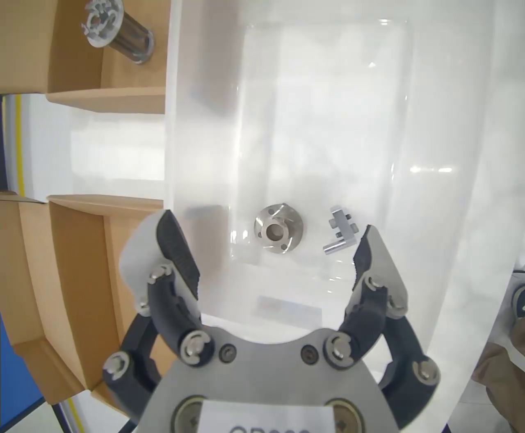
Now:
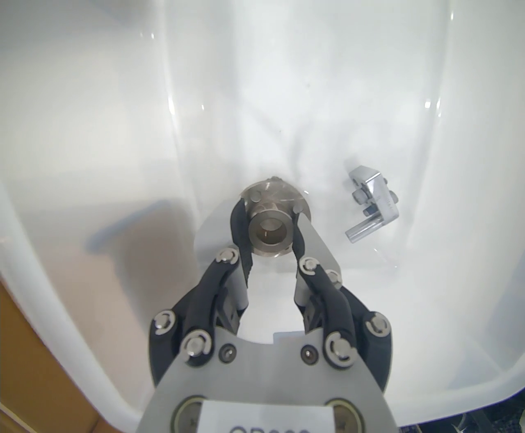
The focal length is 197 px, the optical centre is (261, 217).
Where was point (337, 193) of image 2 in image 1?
[322, 220]
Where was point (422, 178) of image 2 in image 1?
[384, 220]
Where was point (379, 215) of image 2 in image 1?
[344, 239]
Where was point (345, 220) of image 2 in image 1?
[327, 239]
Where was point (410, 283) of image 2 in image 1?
hidden
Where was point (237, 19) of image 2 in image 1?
[275, 121]
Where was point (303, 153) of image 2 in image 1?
[302, 191]
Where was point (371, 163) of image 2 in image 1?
[346, 204]
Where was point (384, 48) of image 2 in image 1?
[356, 138]
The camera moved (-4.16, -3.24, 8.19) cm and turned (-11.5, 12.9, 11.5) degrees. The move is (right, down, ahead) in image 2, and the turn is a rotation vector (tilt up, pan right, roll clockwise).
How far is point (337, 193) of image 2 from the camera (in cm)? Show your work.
Match in image 1: (322, 220)
Lens distortion: small
Without the rotation = (322, 220) rotated by (11.5, -12.9, -11.5) degrees = (272, 173)
Parallax in x = 272 - 337 = -65 px
Pixels from centre = 272 - 261 = 11 px
Depth = (focal length · move right - pixels from centre · move ahead) / parallax = (197 · (-4.16) - 11 · 8.19) / (-65) = (-819.52 - 90.09) / (-65) = -909.61 / (-65) = 14.0 cm
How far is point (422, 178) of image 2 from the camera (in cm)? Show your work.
Match in image 1: (384, 220)
Lens distortion: too large to triangulate
Depth ≈ 13.7 cm
